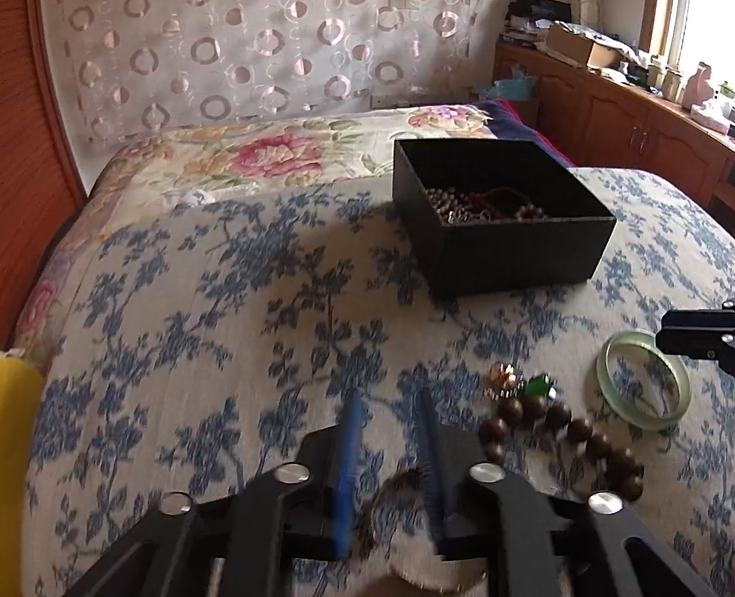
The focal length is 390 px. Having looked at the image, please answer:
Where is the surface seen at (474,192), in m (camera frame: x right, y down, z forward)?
(0.095, -0.095, 0.326)

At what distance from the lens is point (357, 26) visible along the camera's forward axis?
1.630 metres

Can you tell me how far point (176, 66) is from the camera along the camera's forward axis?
1.507m

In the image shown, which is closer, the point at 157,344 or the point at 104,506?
the point at 104,506

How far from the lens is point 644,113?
1090 mm

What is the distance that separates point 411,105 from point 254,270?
2.060m

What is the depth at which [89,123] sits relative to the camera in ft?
4.953

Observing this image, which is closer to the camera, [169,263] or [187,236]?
[169,263]

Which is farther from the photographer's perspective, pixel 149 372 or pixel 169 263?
pixel 169 263

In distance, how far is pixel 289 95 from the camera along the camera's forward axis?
1807 mm

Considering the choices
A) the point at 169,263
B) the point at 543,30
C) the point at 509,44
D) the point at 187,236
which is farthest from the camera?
the point at 509,44

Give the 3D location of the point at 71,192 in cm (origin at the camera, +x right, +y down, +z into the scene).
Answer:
(-92.6, -33.0, 90.6)

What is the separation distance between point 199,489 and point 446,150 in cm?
29.4

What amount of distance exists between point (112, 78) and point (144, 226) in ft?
6.157

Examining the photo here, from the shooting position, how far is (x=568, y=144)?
156.6cm

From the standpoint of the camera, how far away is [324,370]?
8.09 inches

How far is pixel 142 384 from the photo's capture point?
0.645 ft

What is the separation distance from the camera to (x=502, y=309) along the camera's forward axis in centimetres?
23.5

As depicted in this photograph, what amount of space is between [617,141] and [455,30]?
3.563 feet

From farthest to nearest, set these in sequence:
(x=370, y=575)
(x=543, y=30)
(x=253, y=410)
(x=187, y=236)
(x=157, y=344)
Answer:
(x=543, y=30) → (x=187, y=236) → (x=157, y=344) → (x=253, y=410) → (x=370, y=575)

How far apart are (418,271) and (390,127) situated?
108.9cm

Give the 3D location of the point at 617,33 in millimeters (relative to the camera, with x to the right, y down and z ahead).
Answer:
(1296, -1421, 1355)

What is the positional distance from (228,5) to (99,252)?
1.797 meters
